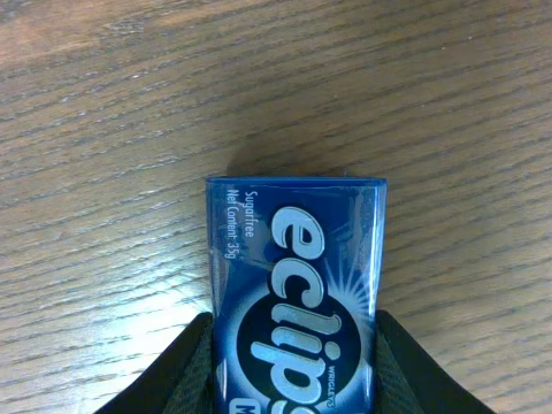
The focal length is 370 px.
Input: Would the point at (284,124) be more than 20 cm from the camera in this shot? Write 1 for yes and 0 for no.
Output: 0
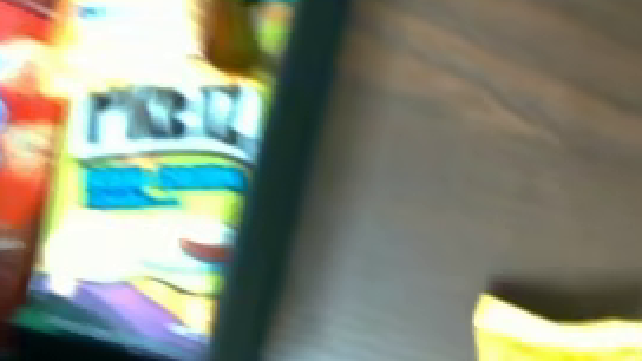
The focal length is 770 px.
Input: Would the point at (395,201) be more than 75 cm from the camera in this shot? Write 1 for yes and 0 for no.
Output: 0
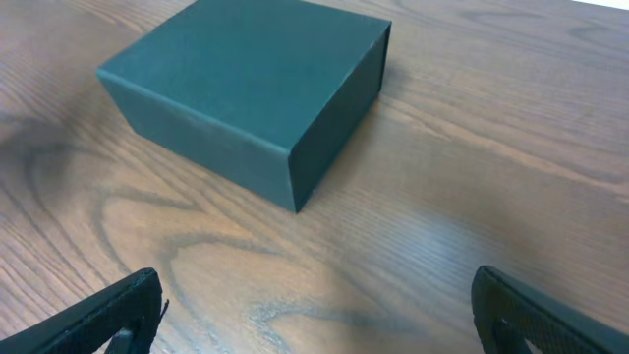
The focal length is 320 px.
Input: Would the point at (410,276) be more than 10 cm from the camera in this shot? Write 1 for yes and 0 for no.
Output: 1
